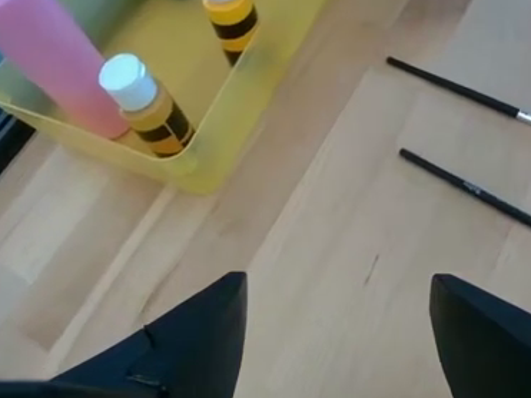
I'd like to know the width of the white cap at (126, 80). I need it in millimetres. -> Measured across, the white cap at (126, 80) comes to 33mm.
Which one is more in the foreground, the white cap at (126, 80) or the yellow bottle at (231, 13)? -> Of the white cap at (126, 80) and the yellow bottle at (231, 13), the shallower in depth is the white cap.
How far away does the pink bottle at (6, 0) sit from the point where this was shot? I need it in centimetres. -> Seen from the camera, the pink bottle at (6, 0) lies at a depth of 26.2cm.
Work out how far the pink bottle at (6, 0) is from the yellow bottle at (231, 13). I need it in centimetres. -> In the real scene, the pink bottle at (6, 0) and the yellow bottle at (231, 13) are separated by 13.3cm, point to point.
